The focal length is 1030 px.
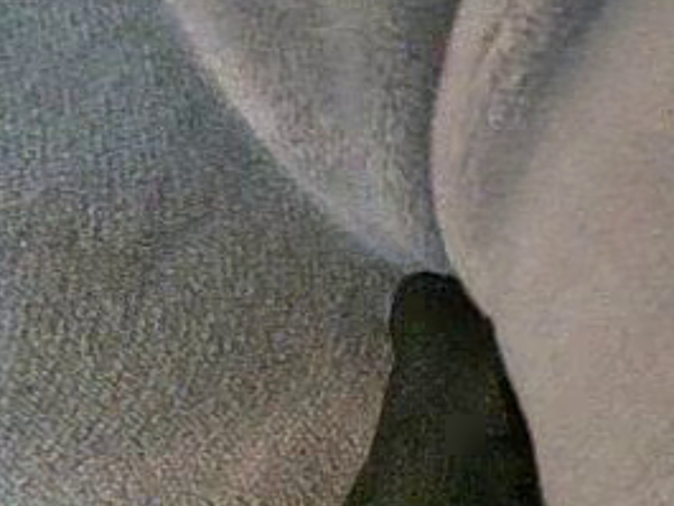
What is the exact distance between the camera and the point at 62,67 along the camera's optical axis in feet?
0.29

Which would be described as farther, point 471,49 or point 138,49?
point 138,49

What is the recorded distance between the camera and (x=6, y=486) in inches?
3.92

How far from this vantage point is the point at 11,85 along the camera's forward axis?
0.09 metres

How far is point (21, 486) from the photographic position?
100 mm

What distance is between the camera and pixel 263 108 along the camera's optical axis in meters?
0.09

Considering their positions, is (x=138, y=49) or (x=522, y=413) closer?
(x=522, y=413)

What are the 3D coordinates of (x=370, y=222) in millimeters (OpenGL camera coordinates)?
(3, 3, -89)

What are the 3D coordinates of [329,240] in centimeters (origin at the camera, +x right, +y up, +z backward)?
(0.0, 0.1, -9.5)

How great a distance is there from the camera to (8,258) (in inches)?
3.76

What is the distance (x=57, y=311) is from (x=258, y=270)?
1.8 cm

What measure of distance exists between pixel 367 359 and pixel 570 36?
0.04m

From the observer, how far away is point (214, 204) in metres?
0.09

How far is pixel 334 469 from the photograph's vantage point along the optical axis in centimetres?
9.6

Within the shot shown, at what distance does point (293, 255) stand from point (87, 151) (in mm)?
20

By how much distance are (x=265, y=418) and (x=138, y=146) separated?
1.09 inches

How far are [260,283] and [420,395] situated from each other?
32 millimetres

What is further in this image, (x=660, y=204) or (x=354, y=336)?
(x=354, y=336)

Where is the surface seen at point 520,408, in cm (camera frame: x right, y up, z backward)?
(1.2, -1.0, -6.5)

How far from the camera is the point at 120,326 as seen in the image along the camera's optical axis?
0.10m
